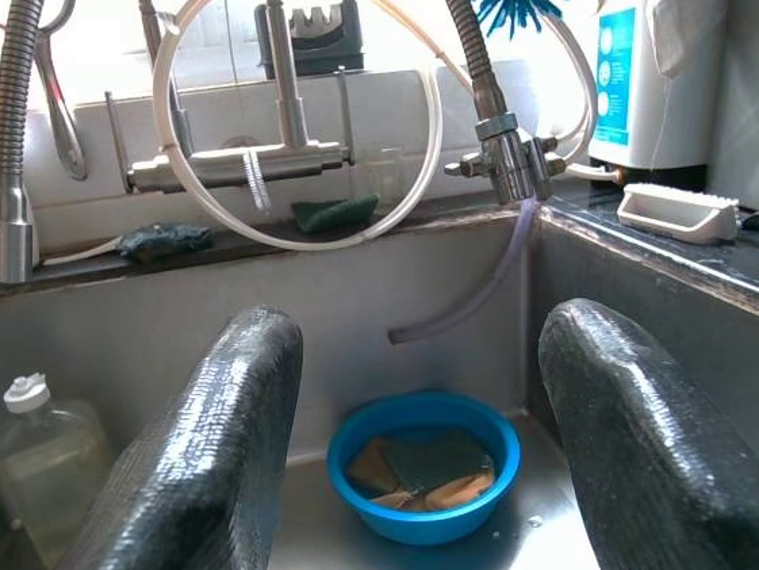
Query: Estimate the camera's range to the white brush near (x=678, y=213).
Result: 36.1 cm.
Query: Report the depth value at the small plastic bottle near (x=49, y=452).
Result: 40.7 cm.
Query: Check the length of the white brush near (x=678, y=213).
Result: 7.9 cm.
